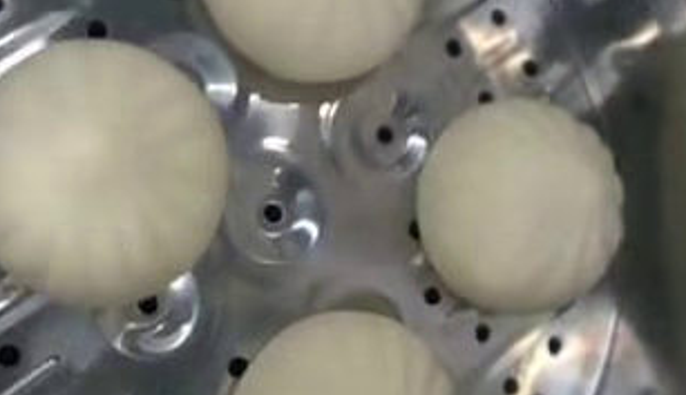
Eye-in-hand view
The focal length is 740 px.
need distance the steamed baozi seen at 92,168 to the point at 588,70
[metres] 0.188
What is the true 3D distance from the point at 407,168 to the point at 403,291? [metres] 0.044
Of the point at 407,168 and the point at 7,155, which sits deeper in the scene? point at 407,168
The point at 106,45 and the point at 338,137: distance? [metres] 0.083
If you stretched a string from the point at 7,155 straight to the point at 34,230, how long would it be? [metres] 0.020
